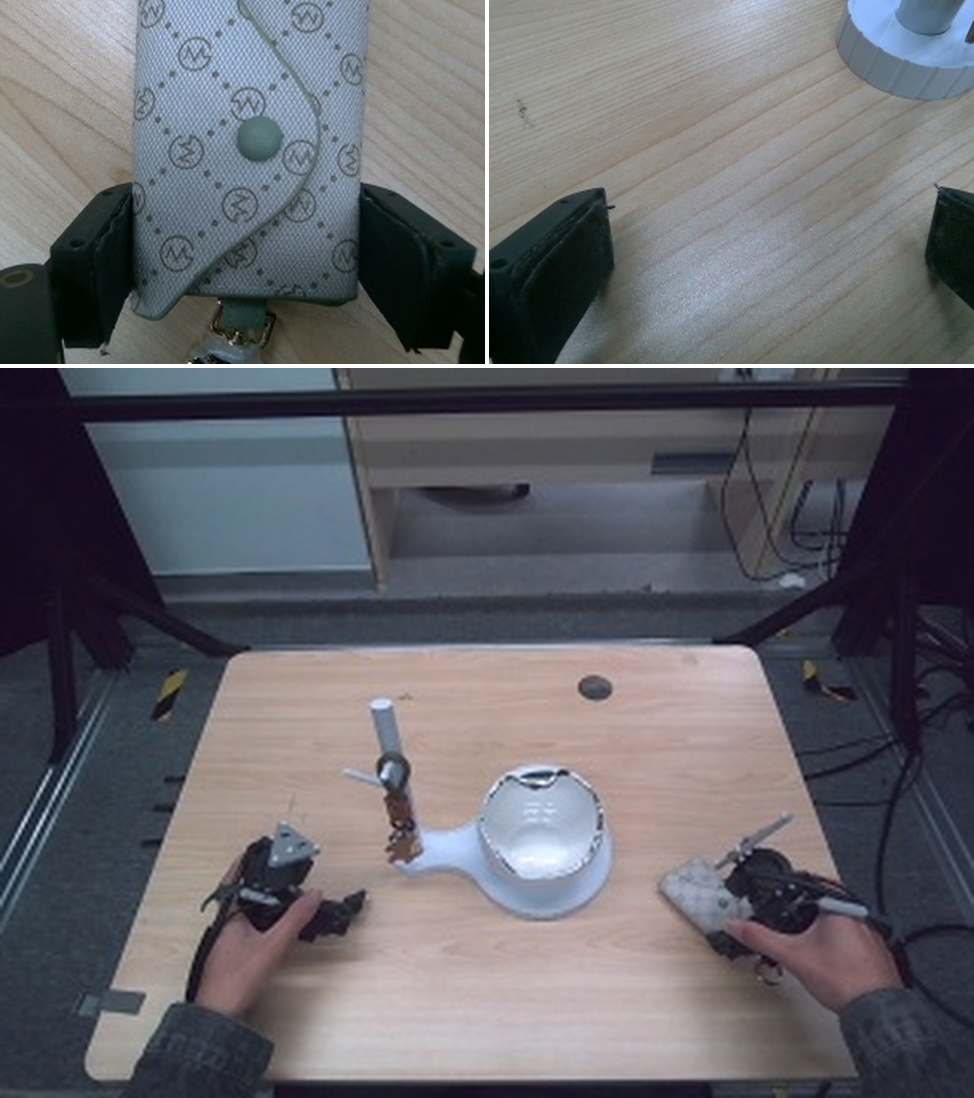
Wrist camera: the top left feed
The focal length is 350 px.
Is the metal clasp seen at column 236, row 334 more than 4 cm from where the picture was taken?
Yes.
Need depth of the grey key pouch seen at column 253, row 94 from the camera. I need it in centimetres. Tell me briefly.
Depth: 7.6 cm.
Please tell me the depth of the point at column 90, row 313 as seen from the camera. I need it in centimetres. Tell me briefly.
Approximately 6.5 cm.
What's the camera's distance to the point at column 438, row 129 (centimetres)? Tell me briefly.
The depth is 11.8 cm.
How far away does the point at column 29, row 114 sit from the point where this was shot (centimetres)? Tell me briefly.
I'd estimate 10.6 cm.
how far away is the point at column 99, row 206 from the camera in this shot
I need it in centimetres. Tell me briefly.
Around 7.6 cm.
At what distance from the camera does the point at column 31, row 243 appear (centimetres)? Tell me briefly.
The camera is 10.7 cm from the point at column 31, row 243.
